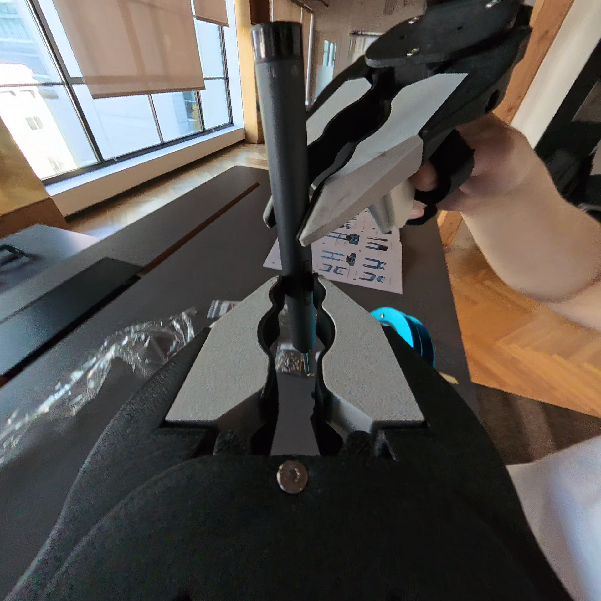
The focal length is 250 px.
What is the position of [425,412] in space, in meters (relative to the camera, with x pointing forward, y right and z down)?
(0.065, 0.033, 0.029)

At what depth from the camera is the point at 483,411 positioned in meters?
1.520

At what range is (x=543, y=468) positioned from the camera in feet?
0.938

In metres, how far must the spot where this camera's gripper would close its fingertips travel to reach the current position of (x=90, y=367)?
0.338

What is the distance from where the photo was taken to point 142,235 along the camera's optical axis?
0.590 metres

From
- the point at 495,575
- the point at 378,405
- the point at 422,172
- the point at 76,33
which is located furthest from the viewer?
the point at 76,33

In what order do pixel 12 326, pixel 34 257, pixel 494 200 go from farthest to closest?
pixel 34 257 → pixel 12 326 → pixel 494 200

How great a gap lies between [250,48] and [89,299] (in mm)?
6693

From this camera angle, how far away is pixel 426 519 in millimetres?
44

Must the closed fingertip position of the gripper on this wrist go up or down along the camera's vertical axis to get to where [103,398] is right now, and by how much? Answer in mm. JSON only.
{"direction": "down", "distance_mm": 135}

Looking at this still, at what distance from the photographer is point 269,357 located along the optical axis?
82 mm

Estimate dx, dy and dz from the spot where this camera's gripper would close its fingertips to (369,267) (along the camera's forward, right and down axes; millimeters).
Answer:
(385, 147, -56)

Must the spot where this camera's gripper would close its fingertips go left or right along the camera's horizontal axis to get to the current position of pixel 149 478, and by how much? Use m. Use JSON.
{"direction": "left", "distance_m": 0.032}

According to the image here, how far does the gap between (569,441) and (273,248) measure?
6.606 feet

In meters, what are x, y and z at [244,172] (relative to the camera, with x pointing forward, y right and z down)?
(0.957, -0.213, -0.488)

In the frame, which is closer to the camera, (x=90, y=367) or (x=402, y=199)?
(x=402, y=199)

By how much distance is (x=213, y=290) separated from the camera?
46.3 centimetres

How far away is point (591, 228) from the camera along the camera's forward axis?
0.238 metres

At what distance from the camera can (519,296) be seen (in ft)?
7.742

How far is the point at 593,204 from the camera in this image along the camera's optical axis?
7.616 ft

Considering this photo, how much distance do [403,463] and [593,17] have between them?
6061mm

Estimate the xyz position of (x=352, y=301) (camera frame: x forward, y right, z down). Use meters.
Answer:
(0.109, 0.022, 0.000)

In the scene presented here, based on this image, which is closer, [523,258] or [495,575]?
[495,575]

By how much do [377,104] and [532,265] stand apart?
235 mm

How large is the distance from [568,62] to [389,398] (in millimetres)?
5942

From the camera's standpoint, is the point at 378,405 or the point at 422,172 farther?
the point at 422,172

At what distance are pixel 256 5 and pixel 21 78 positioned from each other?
467.3 centimetres
